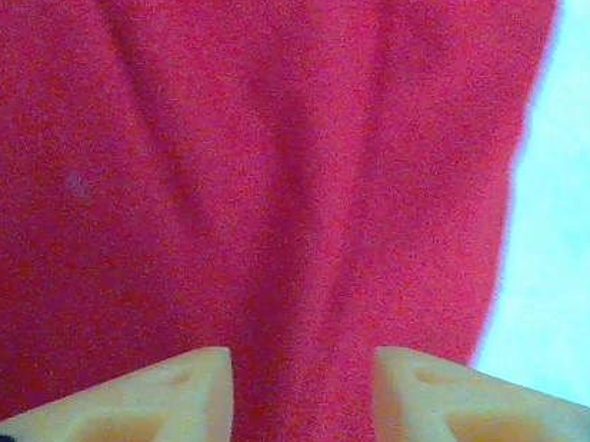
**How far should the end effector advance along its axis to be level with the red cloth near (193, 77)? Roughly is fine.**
About 0.06 meters.

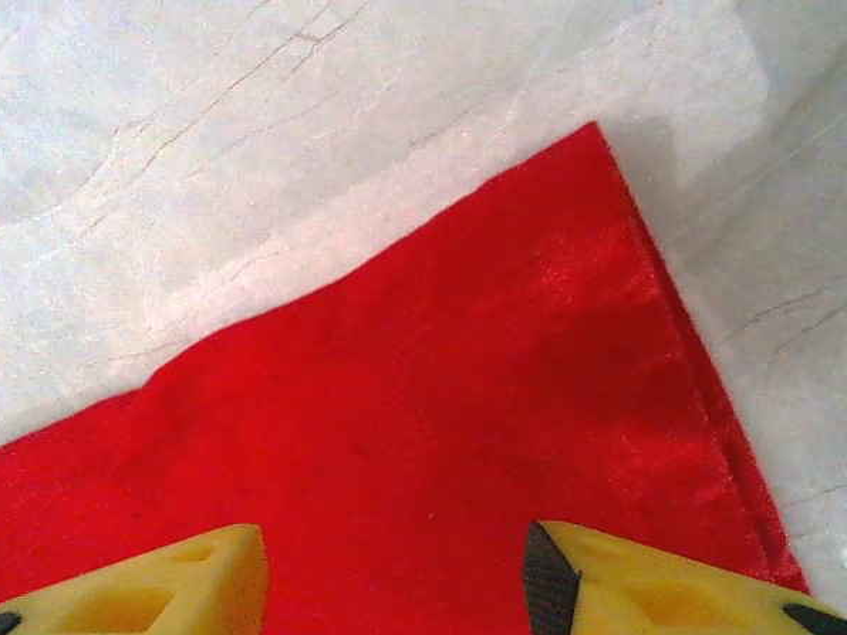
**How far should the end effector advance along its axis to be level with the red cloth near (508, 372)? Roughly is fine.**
About 0.04 meters.

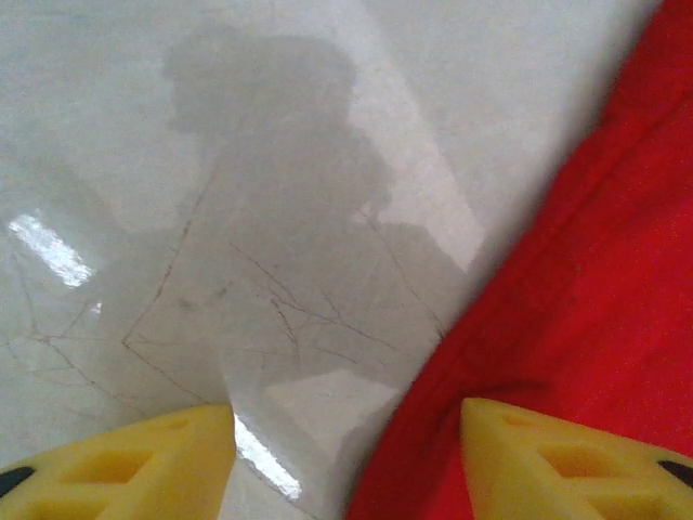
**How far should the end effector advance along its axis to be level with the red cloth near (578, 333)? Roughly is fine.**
About 0.01 meters.

